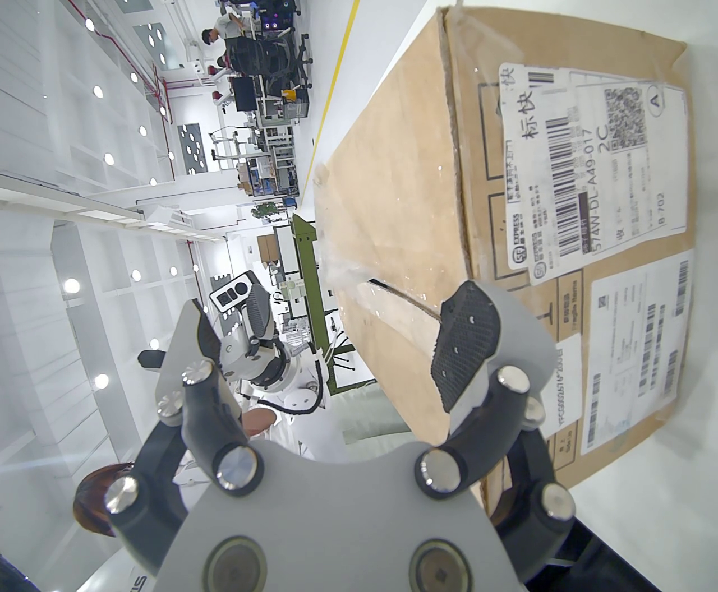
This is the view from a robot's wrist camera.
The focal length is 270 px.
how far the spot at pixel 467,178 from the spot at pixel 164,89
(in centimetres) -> ~820.7 centimetres.
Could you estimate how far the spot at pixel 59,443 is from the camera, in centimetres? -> ~342.2 centimetres.
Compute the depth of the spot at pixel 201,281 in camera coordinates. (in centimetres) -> ~694.2 centimetres.
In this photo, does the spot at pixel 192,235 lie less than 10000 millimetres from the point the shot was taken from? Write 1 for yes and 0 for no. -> 1
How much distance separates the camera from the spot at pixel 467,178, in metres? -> ~0.094 metres.
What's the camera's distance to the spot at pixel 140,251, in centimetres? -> ~538.4 centimetres.
